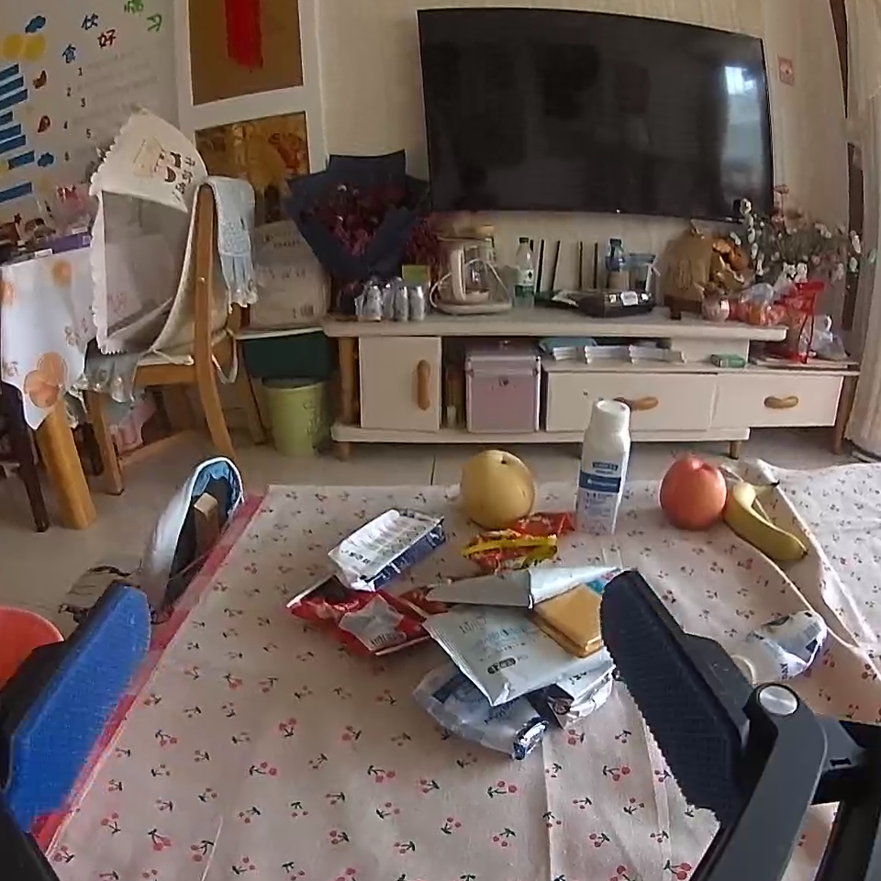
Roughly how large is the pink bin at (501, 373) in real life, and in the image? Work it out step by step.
Physical size ~ 25.9 cm
Edge pixels: (503, 343), (503, 432)
Size in the image = 432 - 343 = 89 px
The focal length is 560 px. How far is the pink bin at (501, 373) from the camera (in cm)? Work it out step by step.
Depth = focal length * physical size / size in the image = 560 * 25.9 / 89 = 163.0 cm
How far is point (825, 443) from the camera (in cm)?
154.2
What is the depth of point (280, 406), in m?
1.801
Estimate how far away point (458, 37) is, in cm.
146.9
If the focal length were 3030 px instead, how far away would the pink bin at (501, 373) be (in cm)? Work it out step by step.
Depth = focal length * physical size / size in the image = 3030 * 25.9 / 89 = 881.8 cm
